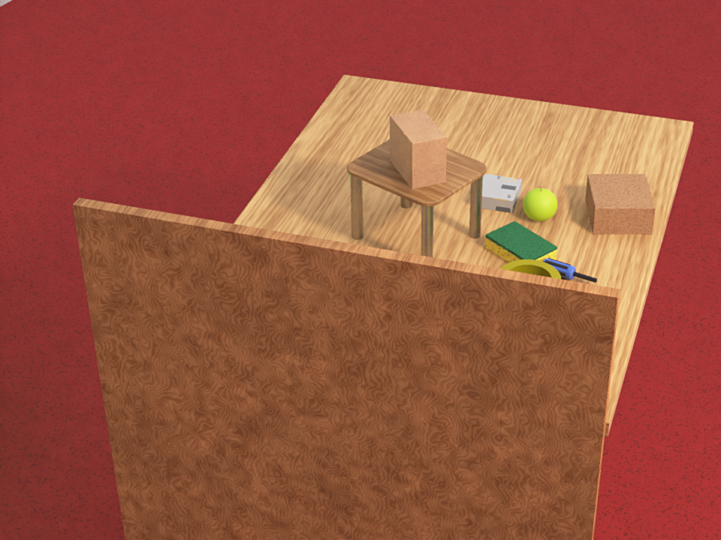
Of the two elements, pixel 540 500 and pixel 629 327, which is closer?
pixel 540 500

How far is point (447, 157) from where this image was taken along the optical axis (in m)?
2.514

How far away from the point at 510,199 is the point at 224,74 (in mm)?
2628

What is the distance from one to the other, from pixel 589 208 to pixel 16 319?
187.4 cm

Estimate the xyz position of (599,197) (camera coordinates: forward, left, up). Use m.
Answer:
(2.566, -0.438, 0.133)

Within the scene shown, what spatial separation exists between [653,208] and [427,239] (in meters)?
0.427

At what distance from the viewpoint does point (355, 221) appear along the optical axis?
2.545 m

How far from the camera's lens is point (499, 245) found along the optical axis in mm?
2503

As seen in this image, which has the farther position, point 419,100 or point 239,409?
point 419,100

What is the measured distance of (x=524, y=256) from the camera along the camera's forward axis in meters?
2.461

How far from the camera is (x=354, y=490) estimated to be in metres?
2.165

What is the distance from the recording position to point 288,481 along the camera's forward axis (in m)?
2.201

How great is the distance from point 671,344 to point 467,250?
53.52 inches

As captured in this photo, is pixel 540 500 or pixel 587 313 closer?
pixel 587 313

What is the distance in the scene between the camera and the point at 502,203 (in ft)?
8.619

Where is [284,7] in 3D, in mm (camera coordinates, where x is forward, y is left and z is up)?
(5536, 301, 1037)

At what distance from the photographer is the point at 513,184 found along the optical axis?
8.746 ft
